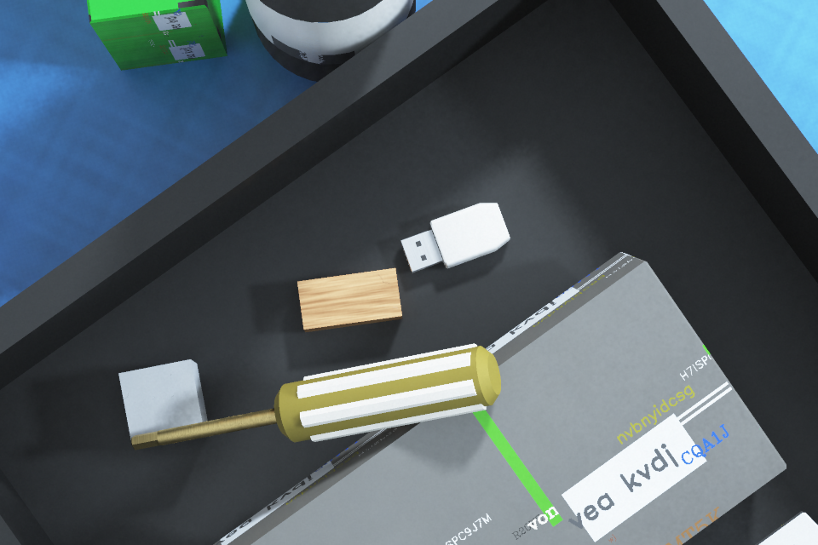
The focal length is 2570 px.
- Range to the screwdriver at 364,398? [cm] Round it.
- About 85 cm from the camera.
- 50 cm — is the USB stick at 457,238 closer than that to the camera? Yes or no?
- no
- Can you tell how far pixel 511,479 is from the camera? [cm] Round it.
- That's 86 cm.
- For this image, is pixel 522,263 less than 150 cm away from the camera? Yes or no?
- yes
